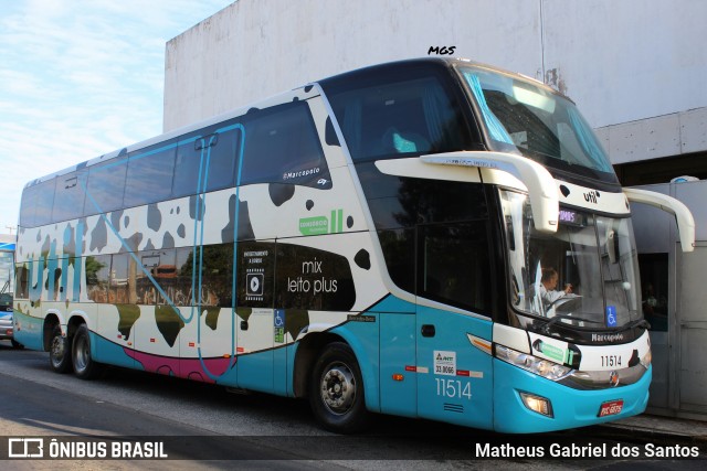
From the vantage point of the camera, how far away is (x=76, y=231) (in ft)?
45.8

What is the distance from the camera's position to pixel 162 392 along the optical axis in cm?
1200

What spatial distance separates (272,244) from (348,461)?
132 inches

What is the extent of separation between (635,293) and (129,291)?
8.48m

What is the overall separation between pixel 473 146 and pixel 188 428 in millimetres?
4969

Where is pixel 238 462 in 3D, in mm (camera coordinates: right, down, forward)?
(-1157, 2281, 6785)

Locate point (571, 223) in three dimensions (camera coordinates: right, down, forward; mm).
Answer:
(2273, -127, 7055)

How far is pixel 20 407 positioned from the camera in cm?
978

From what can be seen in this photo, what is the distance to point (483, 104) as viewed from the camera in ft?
23.6

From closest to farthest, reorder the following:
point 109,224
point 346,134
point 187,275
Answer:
point 346,134 < point 187,275 < point 109,224

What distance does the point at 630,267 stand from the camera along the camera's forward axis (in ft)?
25.1

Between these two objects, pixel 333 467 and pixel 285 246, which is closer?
pixel 333 467

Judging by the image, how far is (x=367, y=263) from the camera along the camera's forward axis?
7816 millimetres

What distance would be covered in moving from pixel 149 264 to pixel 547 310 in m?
7.38

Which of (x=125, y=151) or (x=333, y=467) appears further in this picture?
(x=125, y=151)

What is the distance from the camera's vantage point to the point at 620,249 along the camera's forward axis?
7.58 meters

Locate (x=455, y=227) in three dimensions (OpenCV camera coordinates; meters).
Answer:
(1.05, -0.08, 6.96)

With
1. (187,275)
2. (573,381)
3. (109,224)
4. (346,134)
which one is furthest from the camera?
(109,224)

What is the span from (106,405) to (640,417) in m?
7.68

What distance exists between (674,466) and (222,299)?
617 centimetres

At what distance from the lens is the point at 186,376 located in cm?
1057

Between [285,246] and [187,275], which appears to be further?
[187,275]

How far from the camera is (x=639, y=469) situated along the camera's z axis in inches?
269
